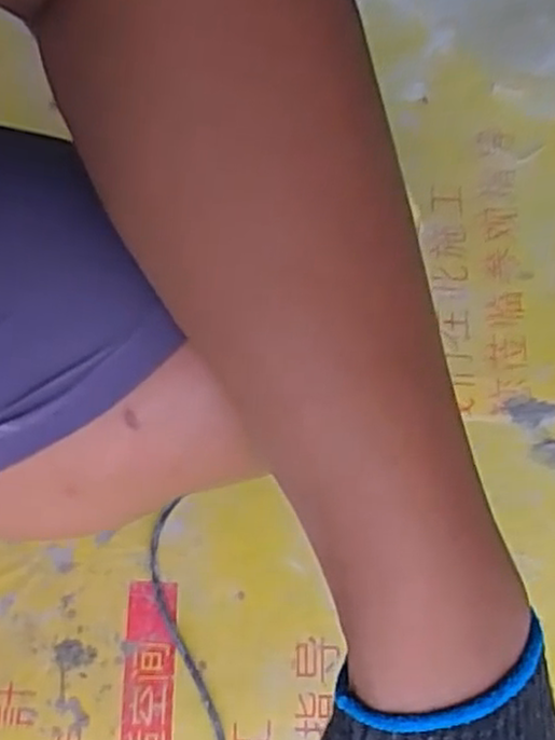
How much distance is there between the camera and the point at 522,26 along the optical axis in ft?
2.86

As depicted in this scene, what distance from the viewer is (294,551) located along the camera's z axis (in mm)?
672

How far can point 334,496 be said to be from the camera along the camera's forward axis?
8.34 inches

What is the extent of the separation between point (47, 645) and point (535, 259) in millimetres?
612

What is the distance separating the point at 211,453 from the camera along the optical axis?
0.27m

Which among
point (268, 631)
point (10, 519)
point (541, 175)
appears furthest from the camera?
point (541, 175)

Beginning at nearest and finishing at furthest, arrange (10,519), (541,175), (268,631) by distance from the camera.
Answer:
(10,519), (268,631), (541,175)

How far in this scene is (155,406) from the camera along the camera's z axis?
0.26m

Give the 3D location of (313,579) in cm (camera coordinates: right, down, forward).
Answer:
(3.1, 19.2, 66.5)

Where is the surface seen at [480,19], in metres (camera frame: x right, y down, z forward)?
(0.203, -0.347, 0.879)

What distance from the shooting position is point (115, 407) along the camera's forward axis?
0.26 m

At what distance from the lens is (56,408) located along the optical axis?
0.26 meters

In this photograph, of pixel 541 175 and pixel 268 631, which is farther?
pixel 541 175

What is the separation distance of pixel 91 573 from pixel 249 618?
15.0 cm

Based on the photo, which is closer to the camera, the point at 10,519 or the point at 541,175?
the point at 10,519

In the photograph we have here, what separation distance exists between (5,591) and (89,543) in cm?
8.6

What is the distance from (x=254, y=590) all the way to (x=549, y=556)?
0.28 m

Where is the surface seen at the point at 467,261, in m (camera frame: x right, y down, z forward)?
(0.190, -0.101, 0.823)

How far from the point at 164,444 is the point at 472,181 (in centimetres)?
67.3

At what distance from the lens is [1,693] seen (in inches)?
23.67

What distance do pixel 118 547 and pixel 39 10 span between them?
502 millimetres

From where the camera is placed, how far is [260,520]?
68.2 cm
